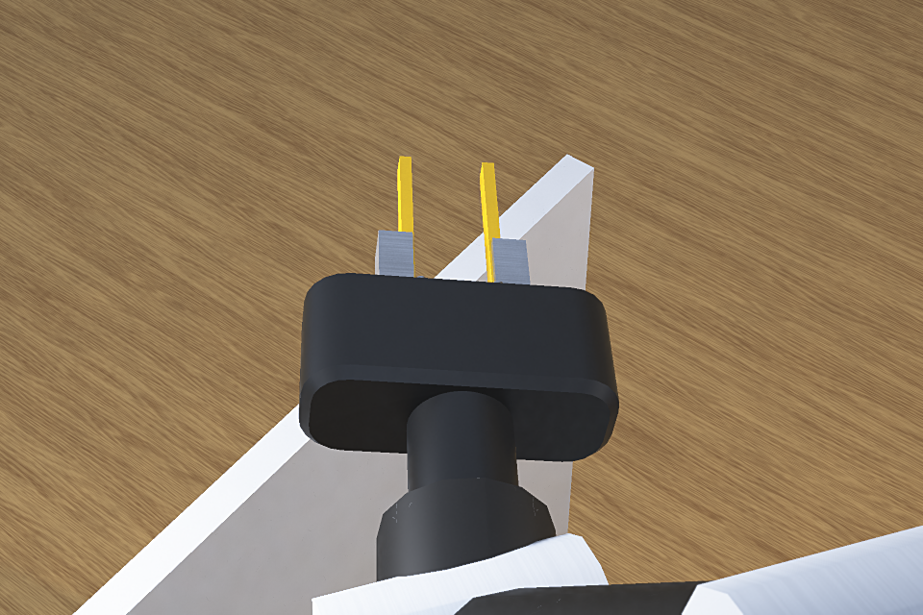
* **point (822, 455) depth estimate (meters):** 1.912
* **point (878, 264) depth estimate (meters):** 2.115
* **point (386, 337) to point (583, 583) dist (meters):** 0.155
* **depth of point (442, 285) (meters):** 0.708
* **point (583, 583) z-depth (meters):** 0.574
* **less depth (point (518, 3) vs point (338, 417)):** point (338, 417)
